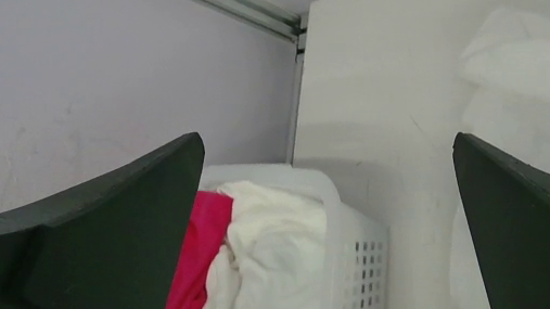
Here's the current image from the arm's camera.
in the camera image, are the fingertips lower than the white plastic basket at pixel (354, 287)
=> no
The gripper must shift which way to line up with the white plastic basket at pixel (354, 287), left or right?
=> right
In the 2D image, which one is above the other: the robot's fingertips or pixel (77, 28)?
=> pixel (77, 28)
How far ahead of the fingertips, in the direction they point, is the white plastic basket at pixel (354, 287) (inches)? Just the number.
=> 0.2
